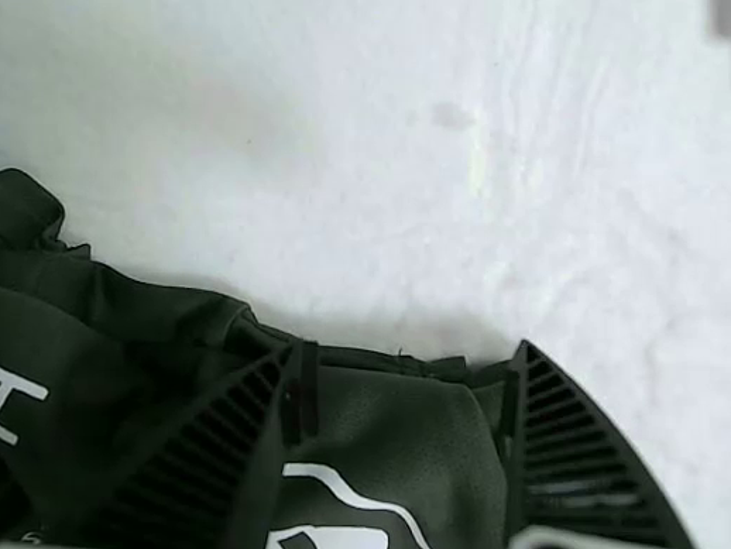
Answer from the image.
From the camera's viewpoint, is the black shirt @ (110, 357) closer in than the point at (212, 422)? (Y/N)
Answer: N
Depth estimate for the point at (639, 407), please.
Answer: 21 cm or so.
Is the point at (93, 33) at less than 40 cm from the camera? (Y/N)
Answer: Y
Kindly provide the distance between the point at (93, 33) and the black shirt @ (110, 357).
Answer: Around 10 cm.
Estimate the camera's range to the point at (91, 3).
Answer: Somewhere near 19 cm.
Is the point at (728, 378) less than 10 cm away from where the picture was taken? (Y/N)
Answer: N
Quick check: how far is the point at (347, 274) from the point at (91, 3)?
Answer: Best guess: 11 cm.
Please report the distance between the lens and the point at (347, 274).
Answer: Close to 20 cm.
